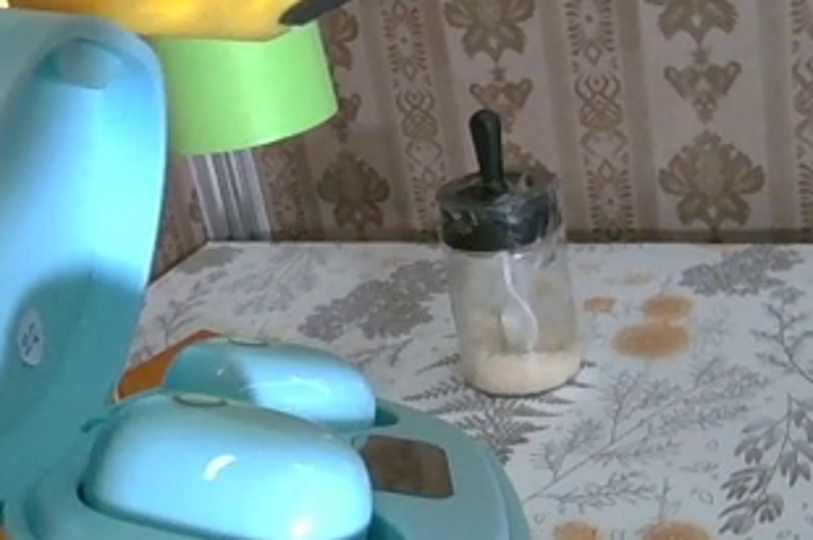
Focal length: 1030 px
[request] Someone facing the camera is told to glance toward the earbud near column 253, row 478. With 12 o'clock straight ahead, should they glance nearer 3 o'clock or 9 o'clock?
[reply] 3 o'clock
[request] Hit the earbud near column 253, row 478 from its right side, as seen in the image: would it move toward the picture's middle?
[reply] no
